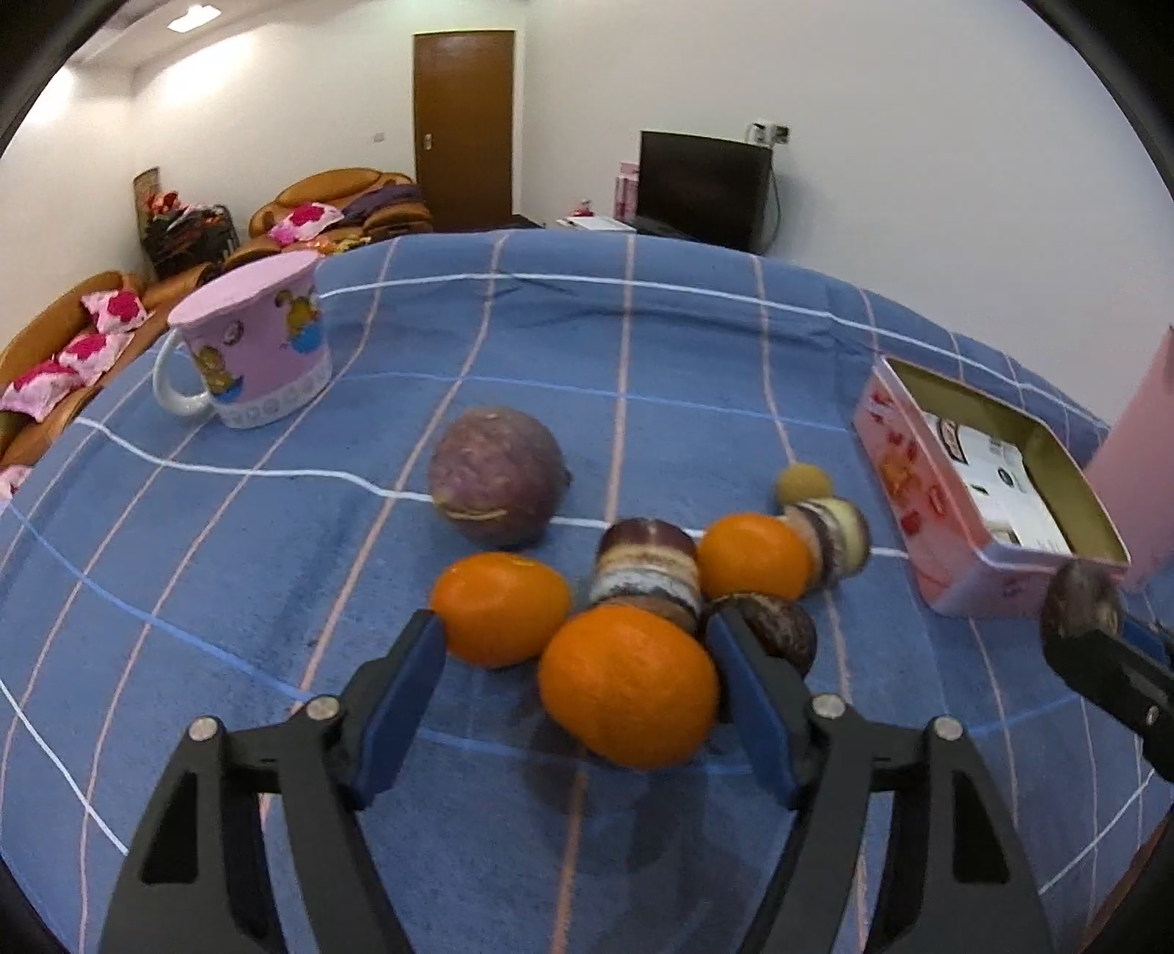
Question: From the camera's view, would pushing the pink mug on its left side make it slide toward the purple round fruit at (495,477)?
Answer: yes

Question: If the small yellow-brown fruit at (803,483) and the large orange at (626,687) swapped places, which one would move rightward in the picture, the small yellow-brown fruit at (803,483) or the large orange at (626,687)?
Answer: the large orange

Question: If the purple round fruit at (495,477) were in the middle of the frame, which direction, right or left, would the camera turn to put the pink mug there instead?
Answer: left

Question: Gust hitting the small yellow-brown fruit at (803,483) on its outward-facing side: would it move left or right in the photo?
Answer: left

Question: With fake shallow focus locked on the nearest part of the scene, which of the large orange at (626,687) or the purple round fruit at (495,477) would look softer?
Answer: the purple round fruit

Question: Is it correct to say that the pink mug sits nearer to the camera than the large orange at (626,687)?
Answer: no

